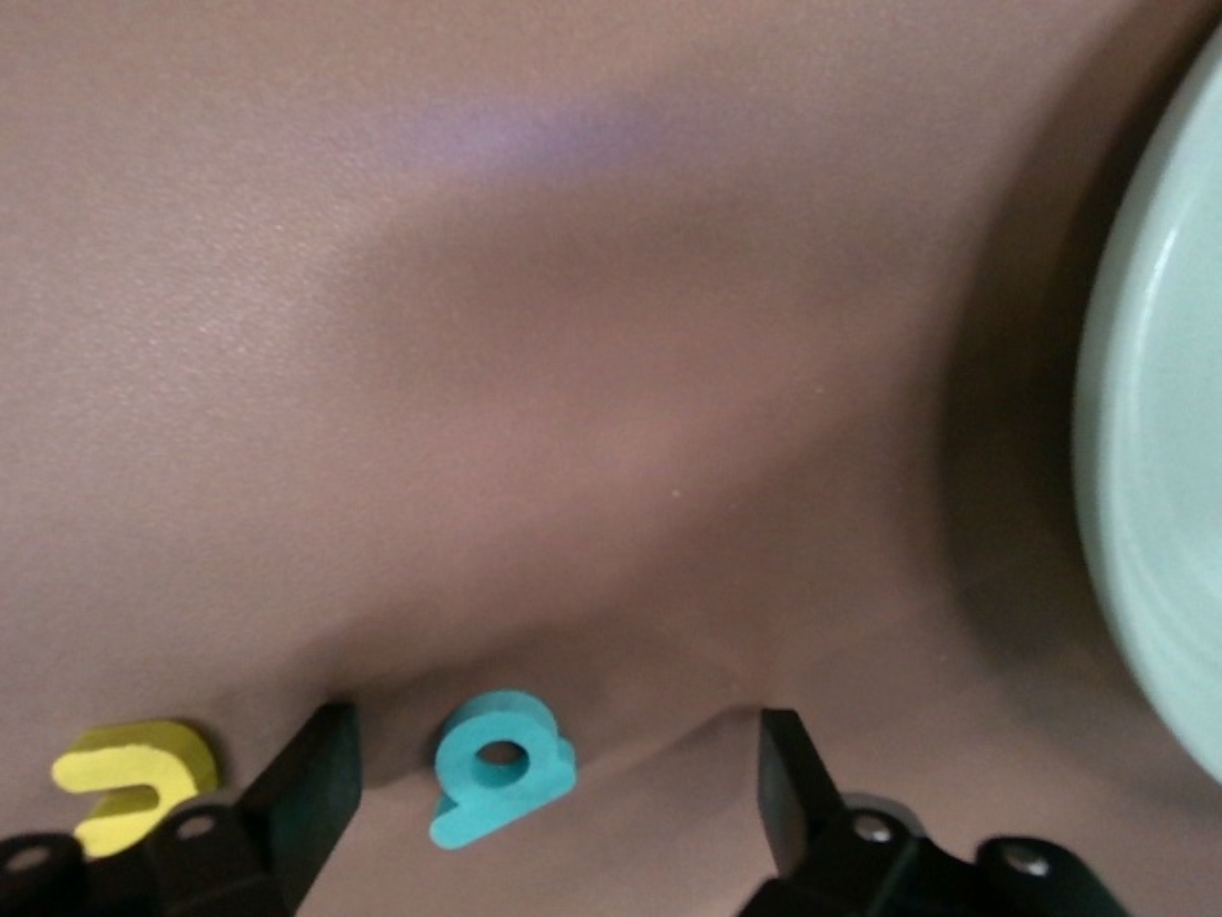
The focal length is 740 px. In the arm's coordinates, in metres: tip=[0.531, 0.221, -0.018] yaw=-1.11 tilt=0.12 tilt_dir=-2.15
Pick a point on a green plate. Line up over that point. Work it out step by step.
Green plate: at (1148, 425)
Going straight down, the gripper lands at: (567, 730)
Offset right in the image: about 0.108 m
Offset up in the image: about 0.071 m
Image right, in the arm's axes = (cos(yaw), sin(yaw)) = (cos(-1.11), sin(-1.11)) = (0.445, -0.896)
Image up, in the arm's axes = (-sin(yaw), cos(yaw)) = (0.896, 0.445)
Move = offset right * image right + offset up * image up = 0.108 * (0.445, -0.896) + 0.071 * (0.896, 0.445) = (0.112, -0.065) m
Target = tip + move = (0.531, 0.221) + (0.112, -0.065) = (0.643, 0.156) m
Distance to move = sqrt(0.112^2 + (-0.065)^2) = 0.129 m
Lined up before the move (within 0.02 m)? 0.129 >= 0.02, so no
